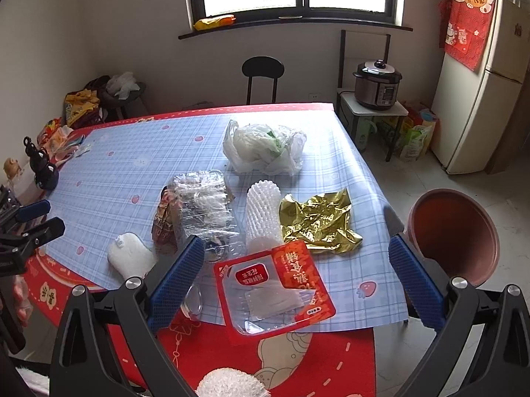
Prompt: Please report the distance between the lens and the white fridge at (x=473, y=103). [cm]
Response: Around 108.2 cm.

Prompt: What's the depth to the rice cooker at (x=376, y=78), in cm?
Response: It's about 114.9 cm away.

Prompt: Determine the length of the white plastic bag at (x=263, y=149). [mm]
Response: I'd put the white plastic bag at (x=263, y=149) at 175 mm.

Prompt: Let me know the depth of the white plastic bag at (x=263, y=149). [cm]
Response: Around 46.7 cm.

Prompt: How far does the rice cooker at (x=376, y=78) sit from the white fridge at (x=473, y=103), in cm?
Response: Looks like 69.7 cm.

